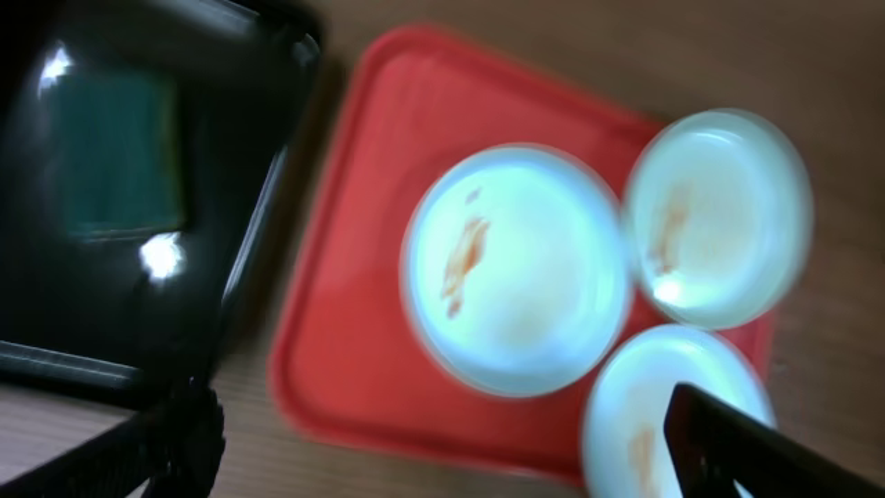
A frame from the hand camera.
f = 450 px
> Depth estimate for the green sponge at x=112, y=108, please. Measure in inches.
about 10.1 inches
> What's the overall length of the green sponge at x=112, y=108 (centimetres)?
about 9.3 centimetres
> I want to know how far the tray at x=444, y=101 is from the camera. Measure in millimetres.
about 341 millimetres
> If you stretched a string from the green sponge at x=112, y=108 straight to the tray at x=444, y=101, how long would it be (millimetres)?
about 212 millimetres
